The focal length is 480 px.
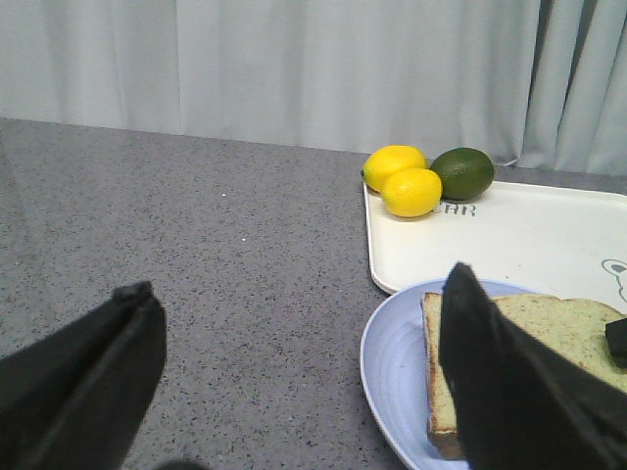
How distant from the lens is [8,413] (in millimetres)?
61

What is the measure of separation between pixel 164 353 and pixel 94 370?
0.027 m

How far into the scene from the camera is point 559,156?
75.1 cm

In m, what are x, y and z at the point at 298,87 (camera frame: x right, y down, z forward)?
(-0.024, -0.186, 0.711)

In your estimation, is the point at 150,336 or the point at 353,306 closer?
the point at 150,336

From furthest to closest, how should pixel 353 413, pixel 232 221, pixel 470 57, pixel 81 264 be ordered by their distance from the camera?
pixel 470 57, pixel 232 221, pixel 81 264, pixel 353 413

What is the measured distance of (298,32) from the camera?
0.669 meters

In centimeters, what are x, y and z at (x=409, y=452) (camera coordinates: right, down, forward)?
(5.9, 14.9, 30.1)

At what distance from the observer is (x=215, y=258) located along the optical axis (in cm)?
48.1

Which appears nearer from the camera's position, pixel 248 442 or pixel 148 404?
pixel 148 404

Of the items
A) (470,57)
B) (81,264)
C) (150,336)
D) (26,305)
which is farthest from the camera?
(470,57)

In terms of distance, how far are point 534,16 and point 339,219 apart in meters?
0.381

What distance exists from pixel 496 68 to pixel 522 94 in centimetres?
5.5

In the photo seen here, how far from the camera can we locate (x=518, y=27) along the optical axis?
653 millimetres

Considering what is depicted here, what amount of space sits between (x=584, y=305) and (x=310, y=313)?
0.697 ft

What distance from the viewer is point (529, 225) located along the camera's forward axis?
1.948 feet

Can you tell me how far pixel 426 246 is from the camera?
53.4 cm

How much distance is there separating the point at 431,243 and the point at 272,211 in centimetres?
18.7

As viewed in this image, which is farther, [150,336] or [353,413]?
[353,413]

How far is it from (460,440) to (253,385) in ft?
0.889

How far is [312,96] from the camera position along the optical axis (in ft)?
2.354

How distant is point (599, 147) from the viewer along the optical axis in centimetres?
74.1

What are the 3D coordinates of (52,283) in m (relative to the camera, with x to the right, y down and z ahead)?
(-0.232, 0.062, 0.429)
